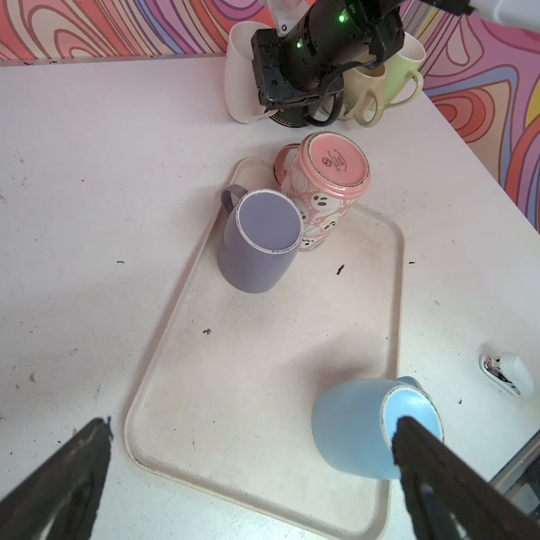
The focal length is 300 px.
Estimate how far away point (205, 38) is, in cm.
54.9
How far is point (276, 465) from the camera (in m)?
0.297
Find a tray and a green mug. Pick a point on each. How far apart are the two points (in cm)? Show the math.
Tray: at (248, 357), depth ~ 33.4 cm
Green mug: at (404, 64), depth ~ 50.4 cm
Difference across the image ~ 48.2 cm
Depth difference = 50.4 - 33.4 = 17.0 cm
Distance = sqrt(difference across the image**2 + depth difference**2) = sqrt(48.2**2 + 17.0**2) = 51.1 cm
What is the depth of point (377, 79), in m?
0.478
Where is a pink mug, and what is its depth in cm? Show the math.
Location: (320, 167)
Edge pixels: (290, 199), (369, 171)
Size in pixels = sqrt((369 - 290)**2 + (199 - 171)**2) = 84 px
True size ~ 8.8 cm
Distance from the camera = focal length * true size / size in pixels = 300 * 8.8 / 84 = 31.4 cm
